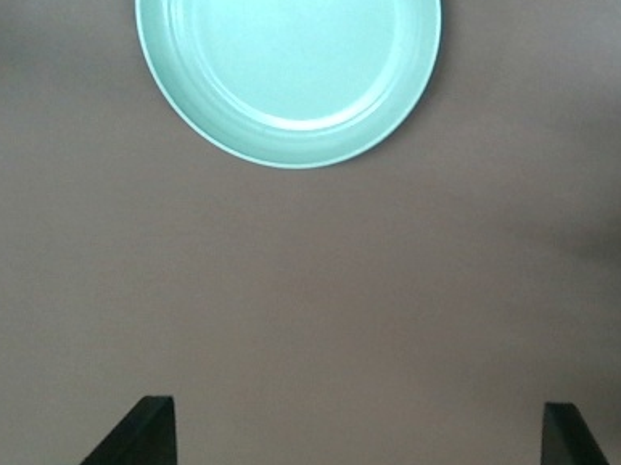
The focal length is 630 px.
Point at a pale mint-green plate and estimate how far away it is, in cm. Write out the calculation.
Location: (291, 53)
Edge pixels: (137, 8), (440, 8)
Apparent size = 440 − 137 = 303 px
Real size ≈ 19.7 cm
Depth = focal length × real size / apparent size = 630 × 19.7 / 303 = 41.0 cm
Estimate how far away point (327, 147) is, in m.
0.438
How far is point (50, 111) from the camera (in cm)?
45.4
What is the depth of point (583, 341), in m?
0.502
